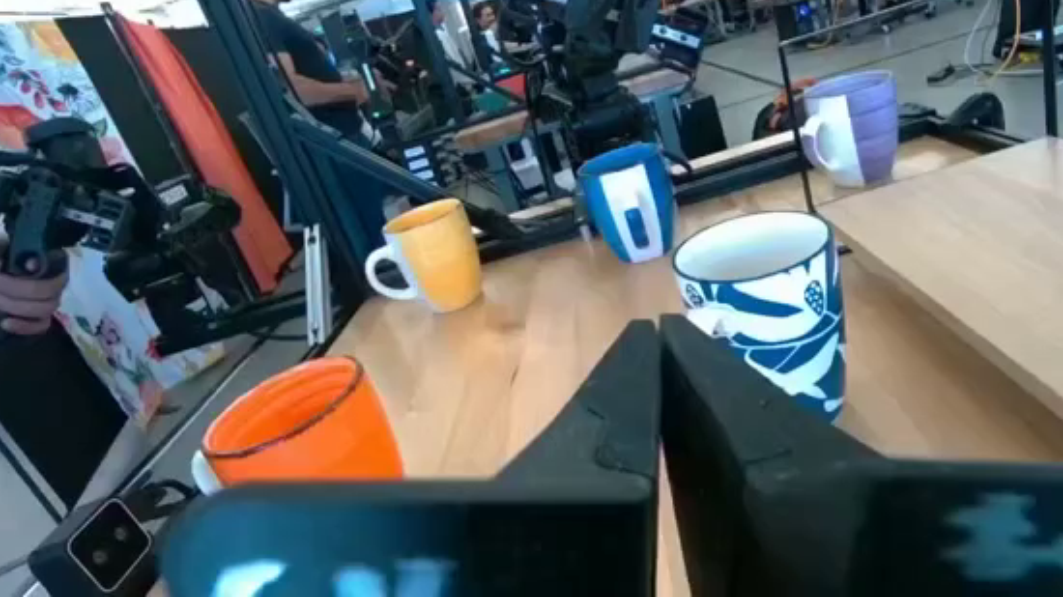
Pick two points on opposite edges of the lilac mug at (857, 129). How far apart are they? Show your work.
True size ≈ 9.2 cm
Endpoints: (801, 129), (897, 129)
Apparent size = 897 - 801 = 96 px
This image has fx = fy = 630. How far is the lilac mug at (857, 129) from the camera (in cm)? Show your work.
Distance = focal length × true size / apparent size = 630 × 9.2 / 96 = 60.4 cm
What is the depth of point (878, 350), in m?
0.391
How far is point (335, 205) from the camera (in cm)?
76.1
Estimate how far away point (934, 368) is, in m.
0.360
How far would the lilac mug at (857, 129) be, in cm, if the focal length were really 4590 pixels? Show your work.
Distance = focal length × true size / apparent size = 4590 × 9.2 / 96 = 439.9 cm
